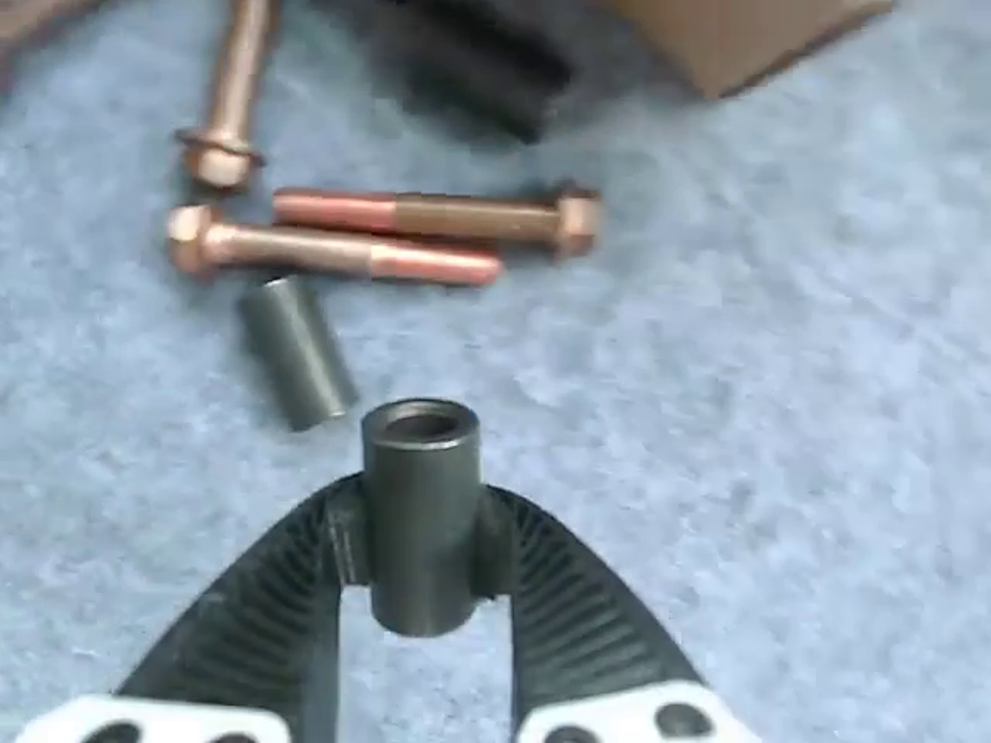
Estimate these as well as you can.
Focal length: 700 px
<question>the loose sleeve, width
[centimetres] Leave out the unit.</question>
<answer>1.8</answer>
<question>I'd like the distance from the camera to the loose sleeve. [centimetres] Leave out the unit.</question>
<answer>16.8</answer>
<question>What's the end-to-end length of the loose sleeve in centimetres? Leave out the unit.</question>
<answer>3.6</answer>
